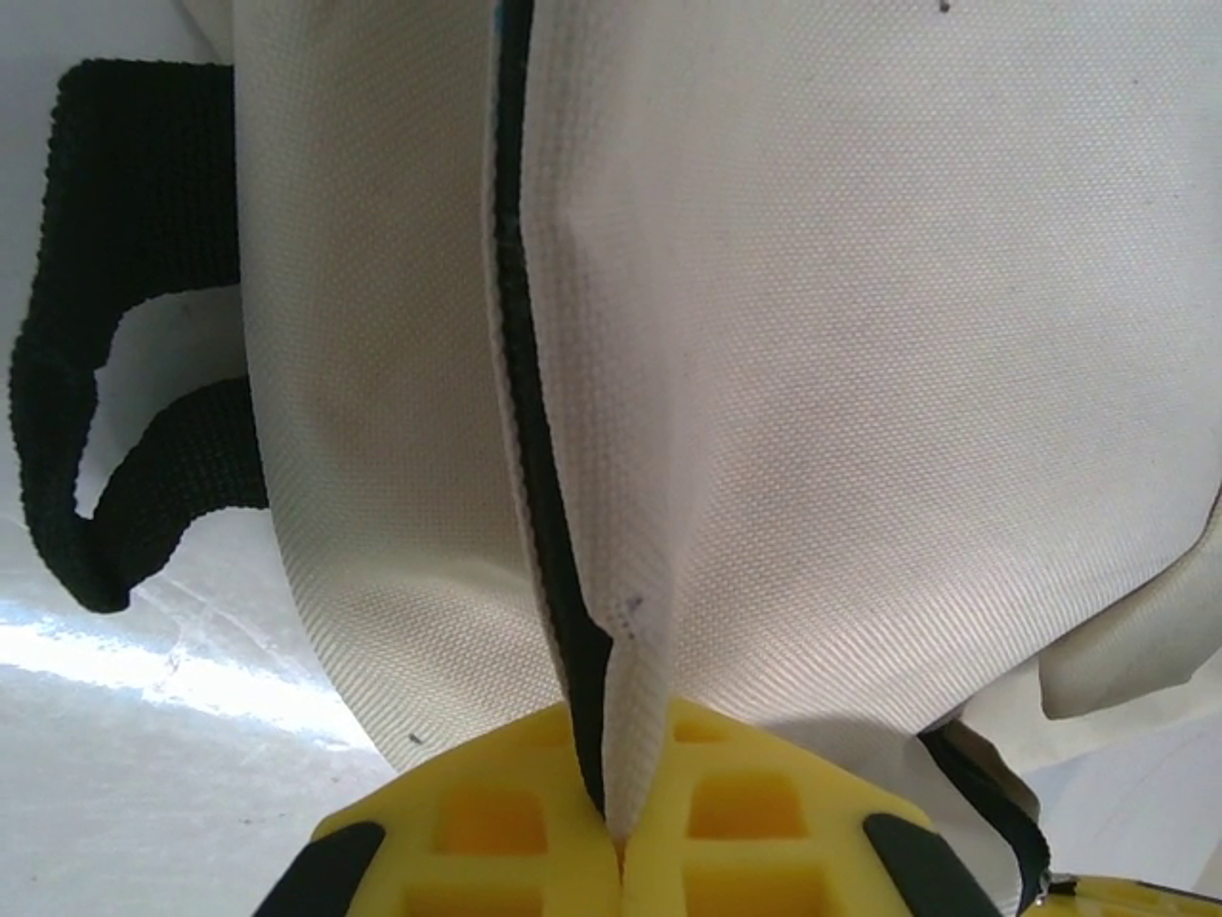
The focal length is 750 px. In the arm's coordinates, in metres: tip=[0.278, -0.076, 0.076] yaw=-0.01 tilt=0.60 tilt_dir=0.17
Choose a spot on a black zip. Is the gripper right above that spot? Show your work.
Black zip: pixel (583, 644)
Going straight down, the gripper lands at: (526, 638)
Offset right in the picture ≈ -0.014 m (measured in the arm's xy plane; from this camera angle, the point appears right of the landing spot)
Offset up in the picture ≈ 0.027 m
Picture right, in the arm's axes = (cos(yaw), sin(yaw)) = (cos(-0.01), sin(-0.01)) = (1.000, -0.010)
Picture up, in the arm's axes = (-sin(yaw), cos(yaw)) = (0.010, 1.000)
Move = offset right × picture right + offset up × picture up = -0.014 × (1.000, -0.010) + 0.027 × (0.010, 1.000) = (-0.014, 0.027) m
Goal = tip + move = (0.278, -0.076) + (-0.014, 0.027) = (0.264, -0.049) m
Length of the move = √((-0.014)² + 0.027²) = 0.030 m
Lined up (within 0.02 m)? 0.030 ≥ 0.02, so no
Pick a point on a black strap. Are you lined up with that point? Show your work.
Black strap: pixel (142, 176)
Going straight down, the gripper lands at: (526, 638)
Offset right in the picture ≈ -0.037 m
Offset up in the picture ≈ 0.068 m
Picture right, in the arm's axes = (cos(yaw), sin(yaw)) = (cos(-0.01), sin(-0.01)) = (1.000, -0.010)
Picture up, in the arm's axes = (-sin(yaw), cos(yaw)) = (0.010, 1.000)
Move = offset right × picture right + offset up × picture up = -0.037 × (1.000, -0.010) + 0.068 × (0.010, 1.000) = (-0.036, 0.068) m
Goal = tip + move = (0.278, -0.076) + (-0.036, 0.068) = (0.242, -0.008) m
Length of the move = √((-0.036)² + 0.068²) = 0.077 m
Lined up (within 0.02 m)? 0.077 ≥ 0.02, so no
